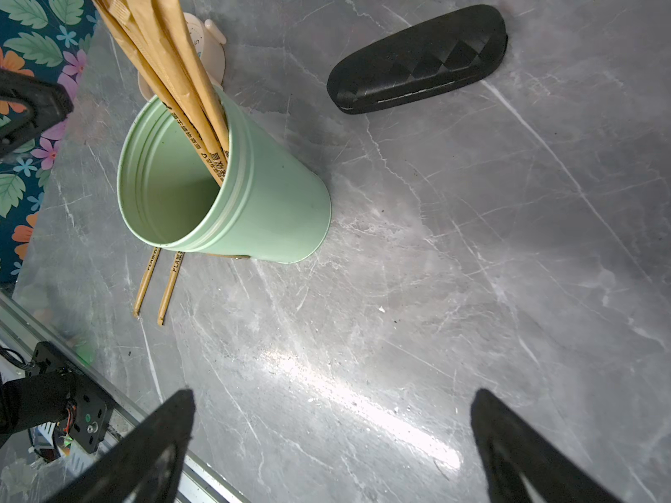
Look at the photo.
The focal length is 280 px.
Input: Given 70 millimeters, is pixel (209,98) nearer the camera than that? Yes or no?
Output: No
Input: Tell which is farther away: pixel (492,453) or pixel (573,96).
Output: Pixel (573,96)
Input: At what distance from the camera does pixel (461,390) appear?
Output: 249 millimeters
